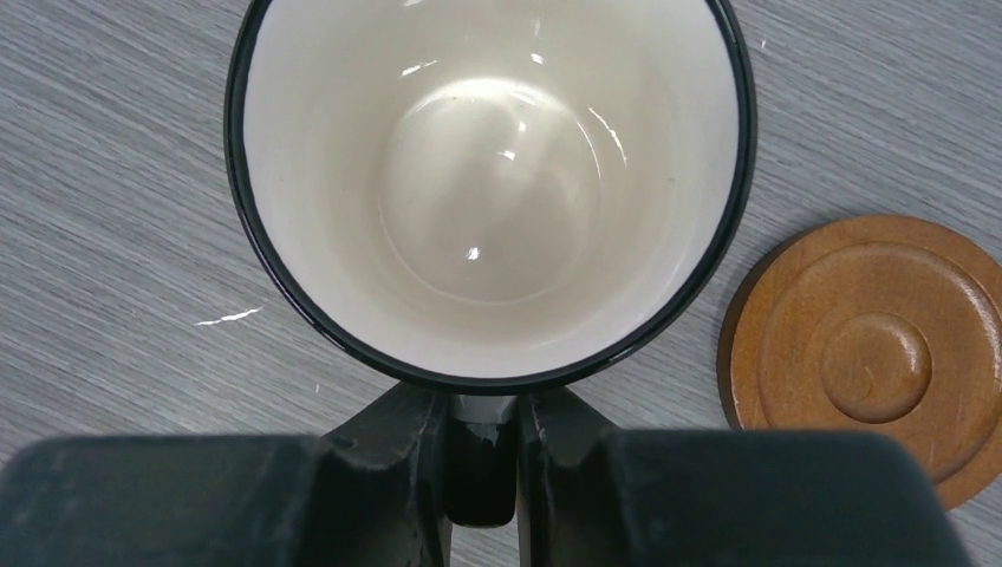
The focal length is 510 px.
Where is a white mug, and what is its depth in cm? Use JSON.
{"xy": [492, 148], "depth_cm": 12.3}
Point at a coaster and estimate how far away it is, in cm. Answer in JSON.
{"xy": [860, 336], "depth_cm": 18.3}
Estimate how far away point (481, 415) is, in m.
0.096
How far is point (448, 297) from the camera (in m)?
0.121
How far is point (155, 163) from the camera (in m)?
0.188
